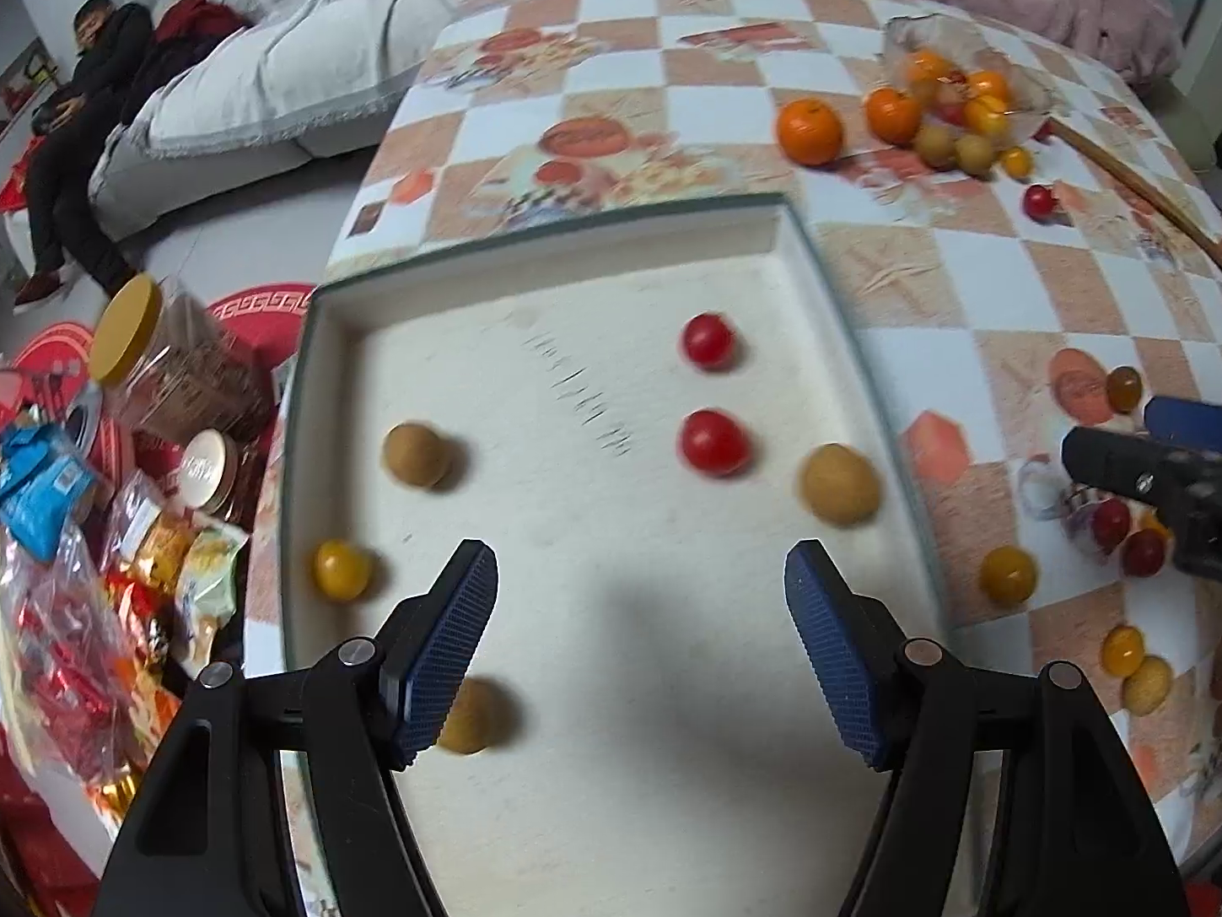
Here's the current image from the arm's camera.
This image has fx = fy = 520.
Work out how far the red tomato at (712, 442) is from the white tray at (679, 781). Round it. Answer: 11 centimeters
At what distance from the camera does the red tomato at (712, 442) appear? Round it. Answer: 17 centimeters
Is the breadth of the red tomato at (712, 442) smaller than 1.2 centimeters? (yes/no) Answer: No
